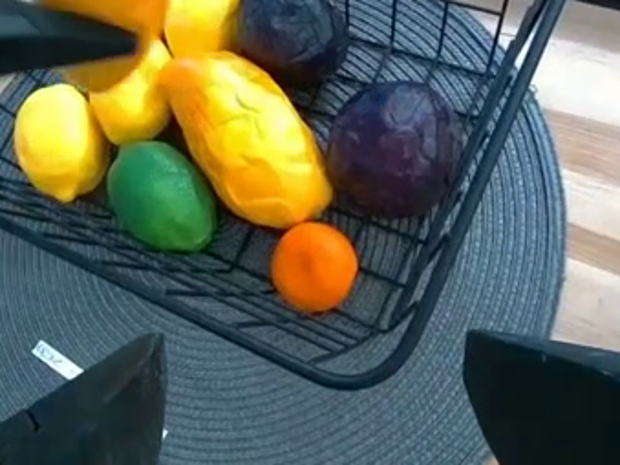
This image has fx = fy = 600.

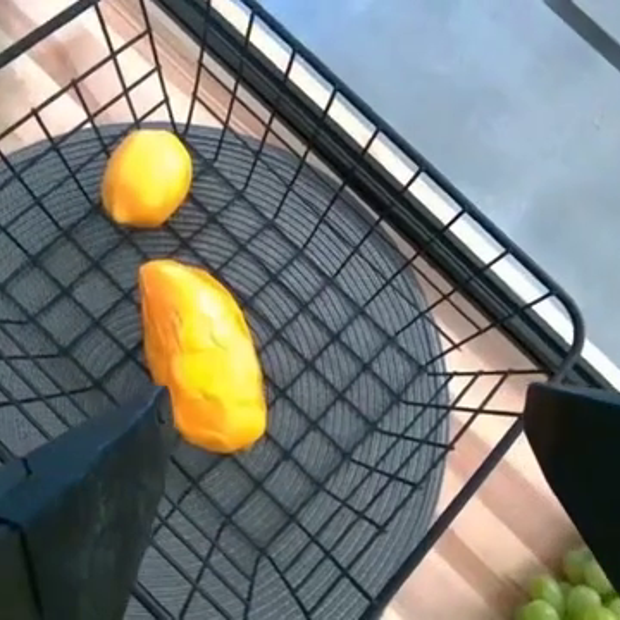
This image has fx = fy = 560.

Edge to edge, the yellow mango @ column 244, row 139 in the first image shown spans six centimetres.
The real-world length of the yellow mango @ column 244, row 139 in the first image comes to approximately ten centimetres.
